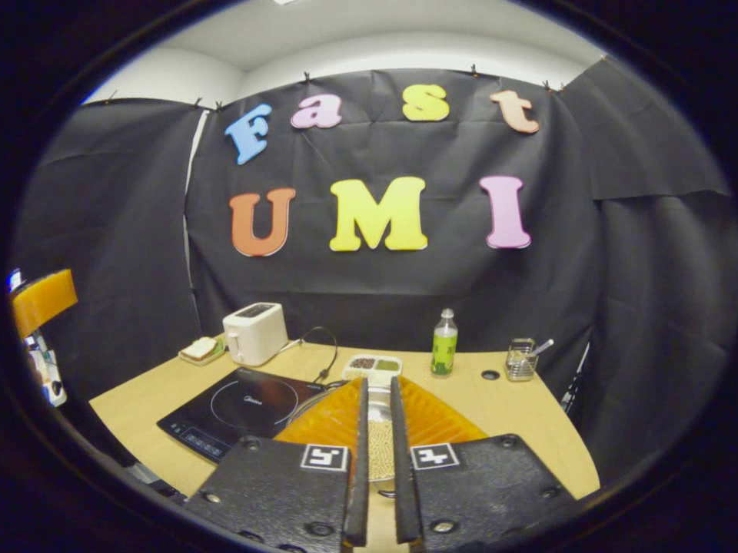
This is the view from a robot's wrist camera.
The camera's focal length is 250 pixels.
more remote of the spot at (450, 422) and the spot at (259, 344): The spot at (259, 344).
depth to the spot at (370, 212): 899 mm.
the spot at (459, 197) ↔ the spot at (274, 402) distance: 908 mm.
the spot at (237, 266) depth (from camera): 966 mm.
distance camera to the spot at (341, 185): 903 mm.
lens-to-spot at (274, 402) distance: 424 mm.
depth to the spot at (459, 197): 819 mm.
